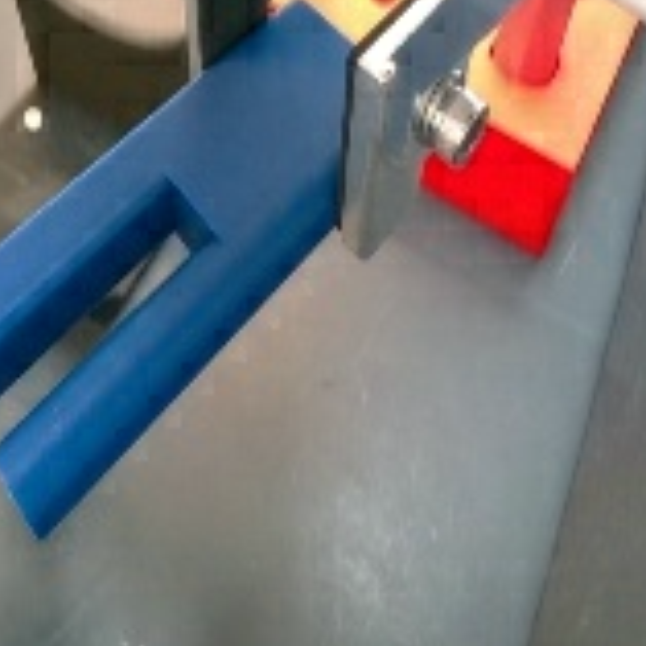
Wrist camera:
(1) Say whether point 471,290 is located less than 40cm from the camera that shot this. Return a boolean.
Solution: true
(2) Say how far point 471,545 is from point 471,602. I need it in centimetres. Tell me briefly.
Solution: Between point 471,545 and point 471,602, the distance is 1.7cm.
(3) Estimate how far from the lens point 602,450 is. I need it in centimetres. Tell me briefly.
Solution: The camera's distance to point 602,450 comes out to 27.2cm.
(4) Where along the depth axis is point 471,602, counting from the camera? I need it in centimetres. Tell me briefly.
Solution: The depth of point 471,602 is 25.8cm.
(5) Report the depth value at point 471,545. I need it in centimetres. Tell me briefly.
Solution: Point 471,545 sits 26.8cm from the camera.
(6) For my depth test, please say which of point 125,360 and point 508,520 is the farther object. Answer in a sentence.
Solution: In this photo, of point 125,360 and point 508,520, the more distant one is point 508,520.
